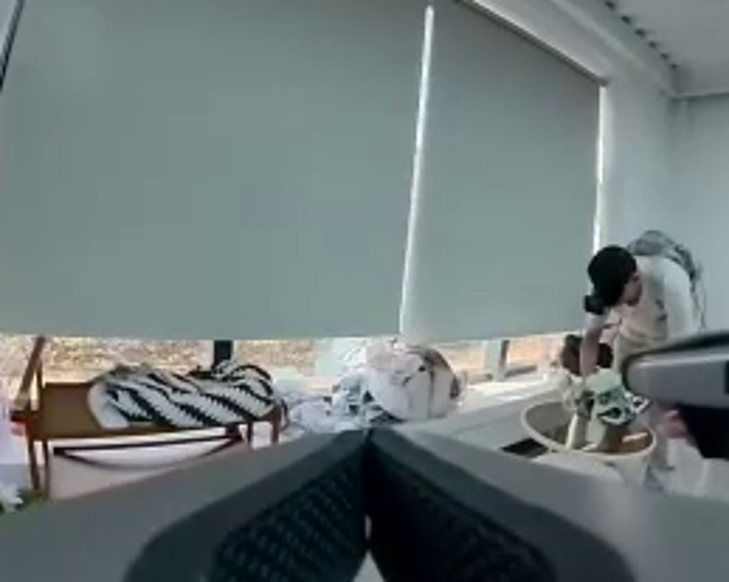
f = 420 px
Query: Could you estimate how far pixel 195,63 is from the camera? [m]
Result: 1.35 m
Query: Check if pixel 463,125 is closer to camera than pixel 136,440. Reply YES or NO.
Result: NO
Query: distance from camera to pixel 260,189? [m]
Result: 1.57 m
Query: Is pixel 674,153 set back farther from the camera than pixel 257,141? Reply YES or NO.
Result: YES
Query: From where this photo was taken, how far away is pixel 66,361? [m]
Result: 1.45 m
Query: Say how far pixel 66,361 is from pixel 136,440. [m]
Result: 0.45 m
Query: How far does pixel 674,153 sit from pixel 463,125? [m]
Result: 2.46 m
